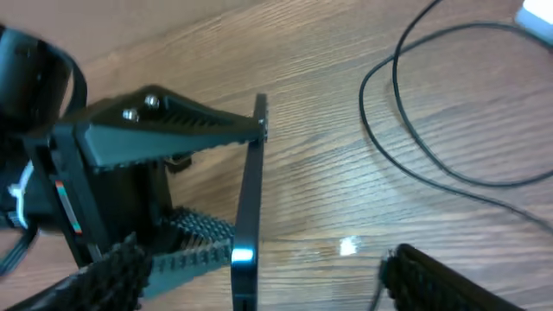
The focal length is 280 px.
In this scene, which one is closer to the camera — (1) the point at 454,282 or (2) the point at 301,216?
(1) the point at 454,282

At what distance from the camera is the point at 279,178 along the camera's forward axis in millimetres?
360

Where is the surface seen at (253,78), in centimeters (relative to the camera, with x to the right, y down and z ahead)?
(-3.1, -11.3, 41.7)

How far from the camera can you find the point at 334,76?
37.9 cm

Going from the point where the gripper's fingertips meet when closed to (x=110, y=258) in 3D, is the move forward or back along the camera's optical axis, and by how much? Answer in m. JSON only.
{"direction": "back", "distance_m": 0.018}

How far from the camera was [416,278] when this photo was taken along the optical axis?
0.266ft

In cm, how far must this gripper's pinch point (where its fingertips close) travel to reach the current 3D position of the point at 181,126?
7.4

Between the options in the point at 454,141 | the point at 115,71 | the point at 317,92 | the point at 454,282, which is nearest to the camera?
the point at 454,282

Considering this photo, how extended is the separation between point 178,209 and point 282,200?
0.16 m

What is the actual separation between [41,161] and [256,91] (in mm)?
308

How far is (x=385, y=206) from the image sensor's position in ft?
1.03

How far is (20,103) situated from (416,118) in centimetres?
36.3

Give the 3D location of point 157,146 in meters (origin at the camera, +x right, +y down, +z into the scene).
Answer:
(-0.053, -0.004, 0.127)

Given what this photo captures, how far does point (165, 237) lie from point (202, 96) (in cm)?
29.1

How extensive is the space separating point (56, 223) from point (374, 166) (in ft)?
0.98

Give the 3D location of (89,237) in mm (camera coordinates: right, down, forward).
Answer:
(-96, 43, 145)

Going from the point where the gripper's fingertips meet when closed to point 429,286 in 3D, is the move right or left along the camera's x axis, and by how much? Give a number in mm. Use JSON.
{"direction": "right", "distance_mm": 42}

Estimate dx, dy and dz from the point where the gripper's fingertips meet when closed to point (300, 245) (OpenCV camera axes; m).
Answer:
(0.031, 0.072, 0.234)

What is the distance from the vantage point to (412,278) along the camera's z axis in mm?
84

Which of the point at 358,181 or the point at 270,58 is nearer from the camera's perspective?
the point at 358,181

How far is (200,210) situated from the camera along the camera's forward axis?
1.248 feet

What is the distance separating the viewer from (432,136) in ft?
1.05

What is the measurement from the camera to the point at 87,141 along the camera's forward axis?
4.64 inches

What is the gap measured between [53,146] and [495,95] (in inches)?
15.85

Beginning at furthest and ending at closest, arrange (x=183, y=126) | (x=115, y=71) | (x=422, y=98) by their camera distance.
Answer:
(x=115, y=71)
(x=422, y=98)
(x=183, y=126)

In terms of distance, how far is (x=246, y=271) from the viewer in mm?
81
